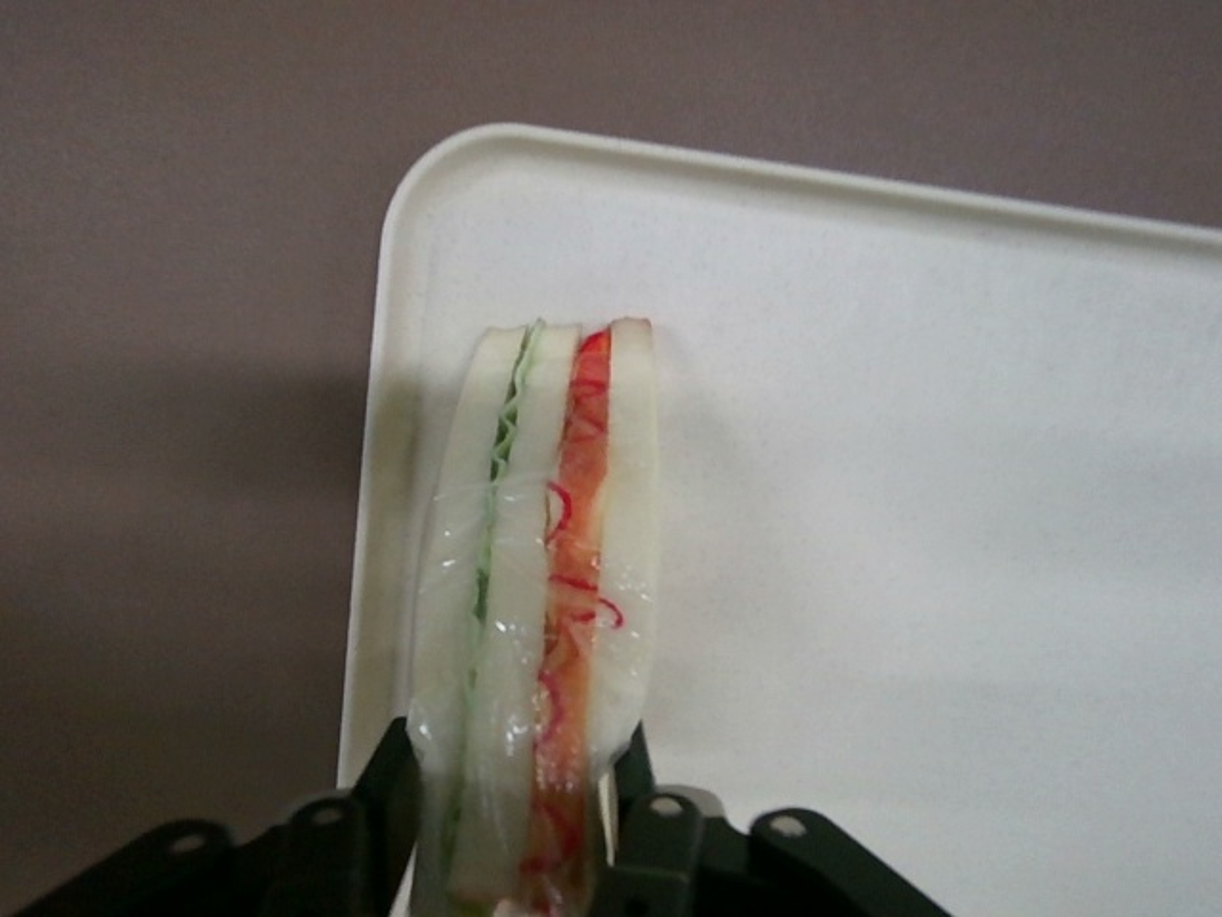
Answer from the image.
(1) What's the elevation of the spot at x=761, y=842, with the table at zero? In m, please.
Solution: Its height is 0.123 meters.
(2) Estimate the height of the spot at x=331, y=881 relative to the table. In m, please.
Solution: Its height is 0.135 meters.
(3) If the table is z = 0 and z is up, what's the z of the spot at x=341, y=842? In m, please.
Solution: Its height is 0.128 meters.
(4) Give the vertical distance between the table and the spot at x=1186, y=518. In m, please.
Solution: It's 0.000 meters up.
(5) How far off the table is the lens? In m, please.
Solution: It's 0.217 meters up.
